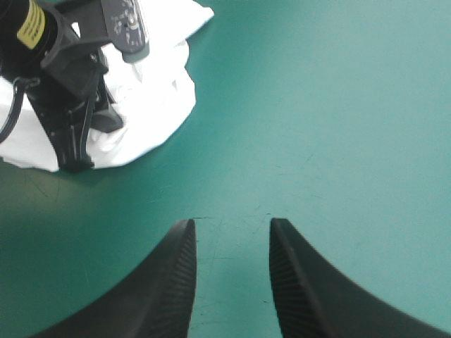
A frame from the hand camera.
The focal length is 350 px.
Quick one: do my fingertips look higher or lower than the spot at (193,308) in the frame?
higher
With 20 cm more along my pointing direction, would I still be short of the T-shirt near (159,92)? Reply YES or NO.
YES
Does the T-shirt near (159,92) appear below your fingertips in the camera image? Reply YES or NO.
NO
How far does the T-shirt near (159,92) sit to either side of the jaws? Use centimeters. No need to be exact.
left by 8
